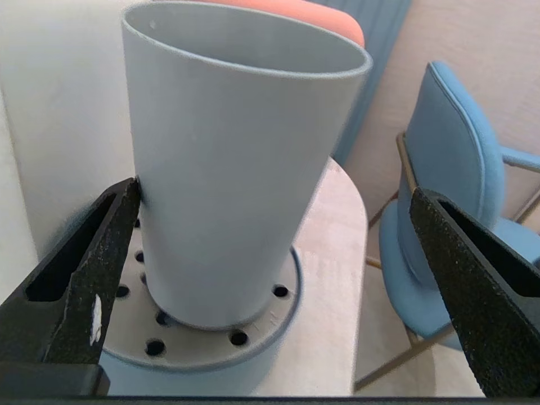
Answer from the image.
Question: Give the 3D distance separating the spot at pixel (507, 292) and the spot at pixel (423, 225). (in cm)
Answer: 4.0 cm

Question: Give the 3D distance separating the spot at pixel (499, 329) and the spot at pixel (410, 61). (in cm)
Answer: 113.0 cm

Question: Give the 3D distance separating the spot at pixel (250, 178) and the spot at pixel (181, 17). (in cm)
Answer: 6.7 cm

